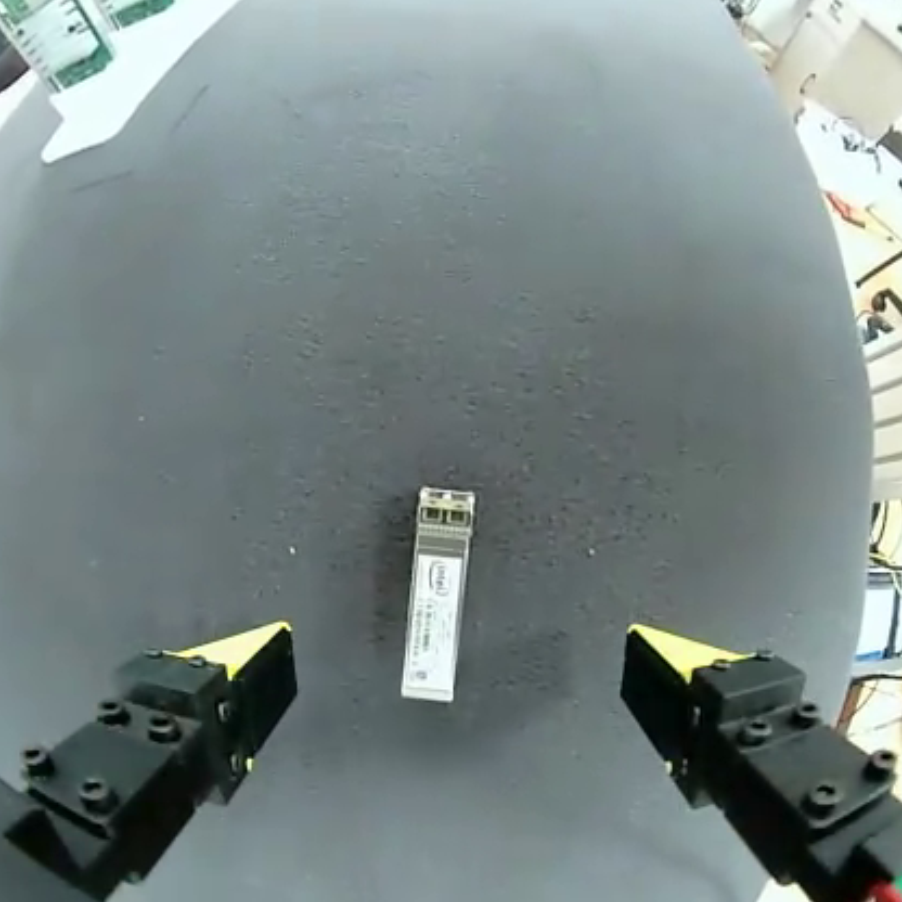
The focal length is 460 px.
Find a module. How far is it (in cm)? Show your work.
Pixel: (436, 595)
Opposite edges: (410, 591), (462, 597)
Span in the image = √((462 − 410)² + (597 − 591)²) = 52 px
True span ≈ 1.3 cm
Depth = focal length × true span ÷ span in the image = 460 × 1.3 ÷ 52 = 11.5 cm
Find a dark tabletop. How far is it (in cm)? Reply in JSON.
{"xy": [458, 261], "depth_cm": 13.0}
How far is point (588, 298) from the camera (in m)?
0.13
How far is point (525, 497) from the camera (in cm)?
11.8
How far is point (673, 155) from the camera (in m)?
0.14
